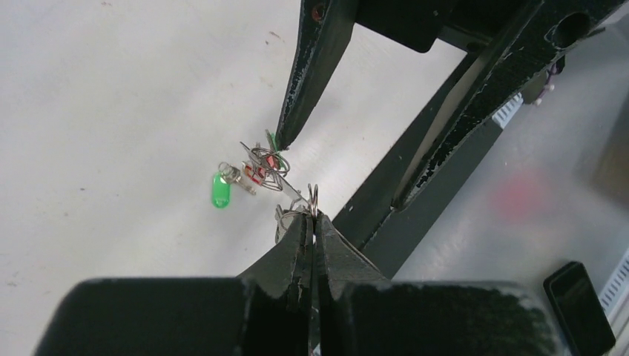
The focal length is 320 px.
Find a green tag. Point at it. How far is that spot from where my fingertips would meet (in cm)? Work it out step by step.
Where the fingertips would meet: pixel (315, 221), depth ≈ 14.9 cm
Green tag: pixel (221, 188), depth ≈ 42.4 cm
Ahead = object depth - fingertip depth = 42.4 - 14.9 = 27.5 cm
Right of the fingertips ≈ -12.7 cm
Down from the fingertips ≈ -0.8 cm
Total distance = √(ahead² + right² + down²) = √(27.5² + (-12.7)² + (-0.8)²) = 30.3 cm
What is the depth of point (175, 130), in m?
0.42
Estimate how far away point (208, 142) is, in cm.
42.6
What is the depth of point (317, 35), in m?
0.12
